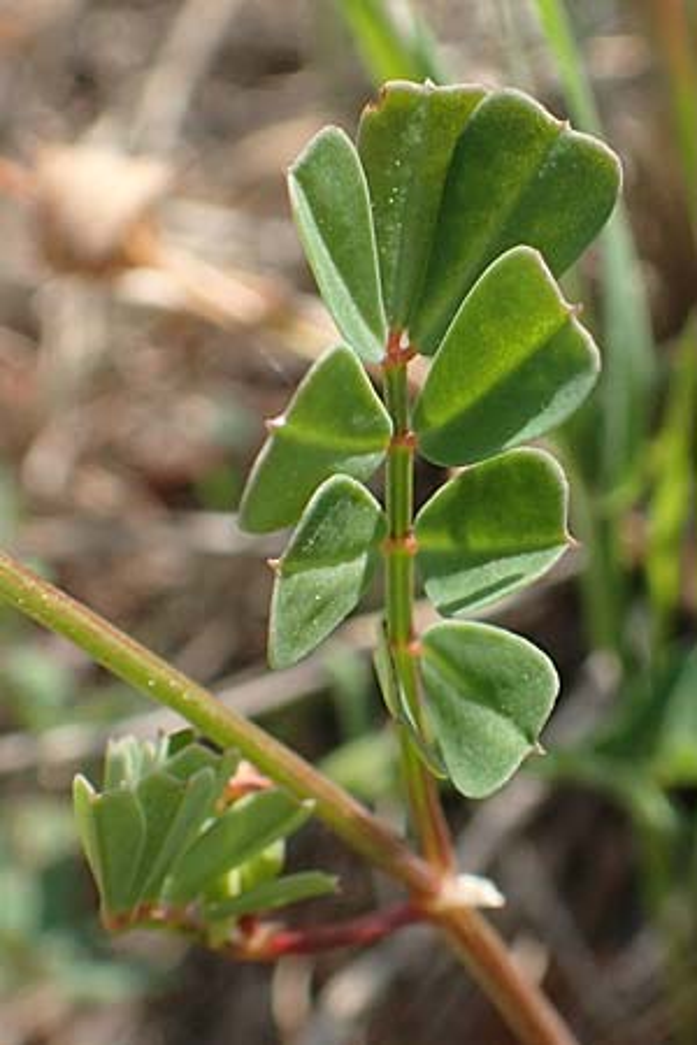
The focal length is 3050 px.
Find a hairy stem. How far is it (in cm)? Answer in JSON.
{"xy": [403, 602], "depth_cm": 9.8}
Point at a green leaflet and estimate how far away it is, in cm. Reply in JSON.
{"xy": [512, 200], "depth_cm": 9.4}
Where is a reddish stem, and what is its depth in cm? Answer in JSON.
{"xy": [340, 932], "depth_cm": 10.8}
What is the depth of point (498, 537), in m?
0.095
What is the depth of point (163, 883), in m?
0.103
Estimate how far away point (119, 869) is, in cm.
10.0
